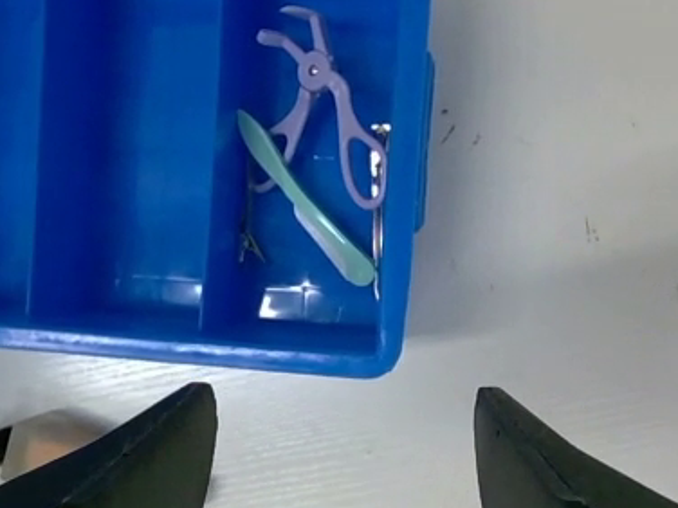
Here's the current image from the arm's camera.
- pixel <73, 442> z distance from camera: 364 mm
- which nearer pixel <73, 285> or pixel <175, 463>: Pixel <175, 463>
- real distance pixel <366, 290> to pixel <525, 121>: 118 mm
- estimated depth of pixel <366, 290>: 365 mm
